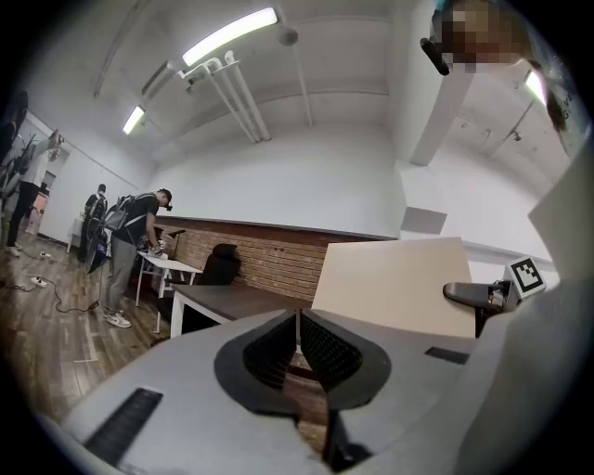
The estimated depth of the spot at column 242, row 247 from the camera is 159 cm.
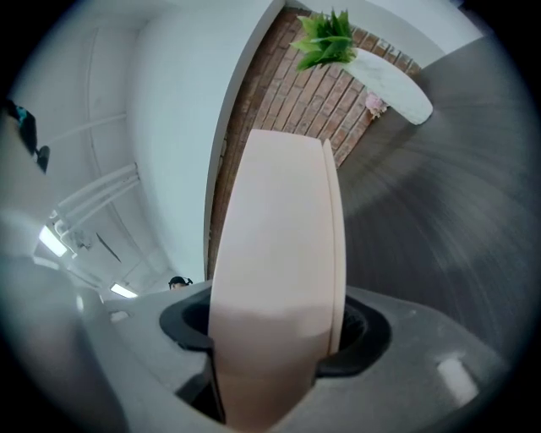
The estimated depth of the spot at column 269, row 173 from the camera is 9 cm.
